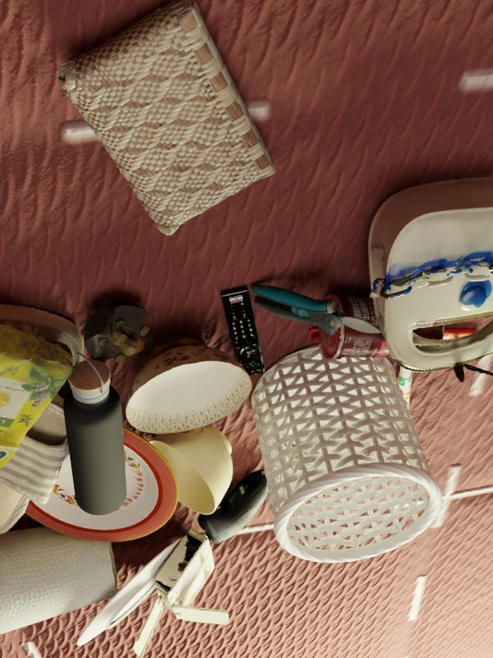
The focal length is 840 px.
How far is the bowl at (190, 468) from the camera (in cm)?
103.9
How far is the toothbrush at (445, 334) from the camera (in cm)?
98.1
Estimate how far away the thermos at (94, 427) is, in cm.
92.0
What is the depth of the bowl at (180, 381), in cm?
93.0
